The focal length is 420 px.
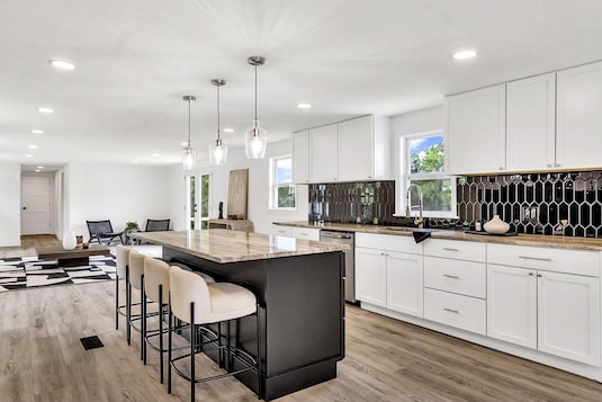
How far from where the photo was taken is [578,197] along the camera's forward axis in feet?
11.4

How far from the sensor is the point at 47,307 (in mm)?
4803

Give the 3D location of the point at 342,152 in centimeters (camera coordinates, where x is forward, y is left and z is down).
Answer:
(528, -52, -61)

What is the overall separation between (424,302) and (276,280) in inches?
74.3

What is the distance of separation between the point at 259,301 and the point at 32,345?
90.2 inches

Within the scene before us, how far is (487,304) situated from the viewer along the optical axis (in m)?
3.46

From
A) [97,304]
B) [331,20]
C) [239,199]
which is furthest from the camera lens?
[239,199]

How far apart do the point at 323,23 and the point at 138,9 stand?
101 centimetres

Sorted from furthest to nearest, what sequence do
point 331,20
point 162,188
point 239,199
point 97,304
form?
point 162,188, point 239,199, point 97,304, point 331,20

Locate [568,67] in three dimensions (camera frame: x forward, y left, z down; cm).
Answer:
(318, -202, -101)

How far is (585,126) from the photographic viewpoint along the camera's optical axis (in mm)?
3131

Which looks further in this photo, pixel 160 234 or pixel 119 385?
pixel 160 234

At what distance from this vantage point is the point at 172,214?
12442 mm

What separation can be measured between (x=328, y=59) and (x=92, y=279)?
17.2 ft

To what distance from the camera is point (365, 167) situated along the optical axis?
4.98 meters

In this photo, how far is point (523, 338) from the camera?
10.6ft

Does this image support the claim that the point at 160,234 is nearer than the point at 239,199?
Yes

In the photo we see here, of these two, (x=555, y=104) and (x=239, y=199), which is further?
(x=239, y=199)

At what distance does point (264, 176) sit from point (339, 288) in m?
4.83

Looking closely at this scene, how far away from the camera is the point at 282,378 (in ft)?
8.89

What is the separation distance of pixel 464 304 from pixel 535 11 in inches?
92.6

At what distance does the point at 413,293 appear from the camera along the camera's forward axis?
4.07 metres

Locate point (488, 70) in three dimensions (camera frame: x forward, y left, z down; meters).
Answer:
(3.28, -1.46, -1.02)
